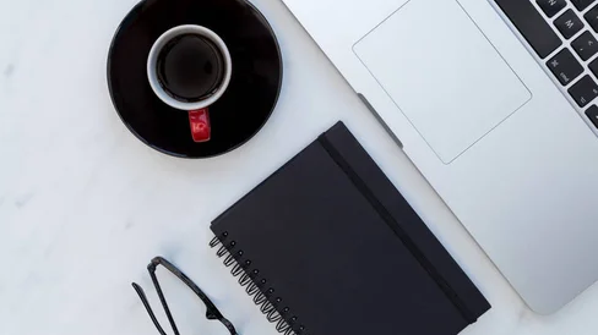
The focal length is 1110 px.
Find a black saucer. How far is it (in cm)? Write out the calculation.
Location: (242, 87)
Opposite edges: (108, 87), (280, 53)
Size in the image = sqrt((280 - 108)**2 + (87 - 53)**2) = 175 px
Real size ~ 12.2 cm
Depth = focal length * real size / size in the image = 1110 * 12.2 / 175 = 77.4 cm
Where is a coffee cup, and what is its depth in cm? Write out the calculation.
Location: (190, 73)
Opposite edges: (181, 26), (202, 141)
Size in the image = sqrt((202 - 181)**2 + (141 - 26)**2) = 117 px
Real size ~ 8.1 cm
Depth = focal length * real size / size in the image = 1110 * 8.1 / 117 = 76.8 cm
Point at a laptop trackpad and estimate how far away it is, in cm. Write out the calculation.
Location: (441, 71)
Opposite edges: (395, 12), (488, 132)
Size in the image = sqrt((488 - 395)**2 + (132 - 12)**2) = 152 px
Real size ~ 10.4 cm
Depth = focal length * real size / size in the image = 1110 * 10.4 / 152 = 75.9 cm
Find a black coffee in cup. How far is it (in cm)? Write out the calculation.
Location: (190, 67)
Opposite edges: (173, 38), (208, 97)
Size in the image = sqrt((208 - 173)**2 + (97 - 38)**2) = 69 px
Real size ~ 4.7 cm
Depth = focal length * real size / size in the image = 1110 * 4.7 / 69 = 75.6 cm
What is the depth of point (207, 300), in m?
0.788
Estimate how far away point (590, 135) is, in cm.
75.2
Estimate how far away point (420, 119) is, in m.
0.763
